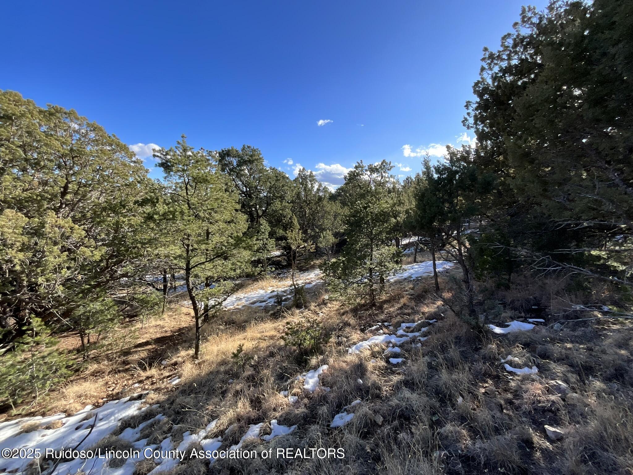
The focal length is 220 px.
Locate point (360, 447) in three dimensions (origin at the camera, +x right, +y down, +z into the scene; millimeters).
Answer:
(506, 2394, 2531)

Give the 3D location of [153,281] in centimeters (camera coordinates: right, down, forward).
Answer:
(-537, 146, 732)

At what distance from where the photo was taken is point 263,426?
3.21 metres

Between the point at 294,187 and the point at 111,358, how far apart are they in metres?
17.7

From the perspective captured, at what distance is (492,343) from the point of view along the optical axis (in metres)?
3.81

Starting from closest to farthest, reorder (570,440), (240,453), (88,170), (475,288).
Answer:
(570,440), (240,453), (88,170), (475,288)

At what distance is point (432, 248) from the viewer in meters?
7.63

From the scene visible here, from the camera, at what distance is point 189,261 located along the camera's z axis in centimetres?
571

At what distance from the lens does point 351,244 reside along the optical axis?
24.9ft

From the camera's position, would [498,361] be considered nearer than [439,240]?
Yes

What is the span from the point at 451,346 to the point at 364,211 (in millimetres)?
4479

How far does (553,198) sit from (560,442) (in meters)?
4.33

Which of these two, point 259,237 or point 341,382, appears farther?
point 259,237

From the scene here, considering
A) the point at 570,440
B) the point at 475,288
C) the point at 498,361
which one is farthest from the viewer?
the point at 475,288

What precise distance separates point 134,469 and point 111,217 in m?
5.06

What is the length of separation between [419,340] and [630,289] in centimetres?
357

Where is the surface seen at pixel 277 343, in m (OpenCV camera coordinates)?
(-1.15, 3.11, 6.54)

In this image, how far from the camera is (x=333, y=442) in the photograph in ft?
8.75

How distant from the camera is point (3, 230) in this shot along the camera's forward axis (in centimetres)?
348

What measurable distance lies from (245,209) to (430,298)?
16.0 m

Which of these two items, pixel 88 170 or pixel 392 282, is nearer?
pixel 88 170

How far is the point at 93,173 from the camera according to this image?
5379 mm

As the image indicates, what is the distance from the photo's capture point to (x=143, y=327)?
33.4 ft
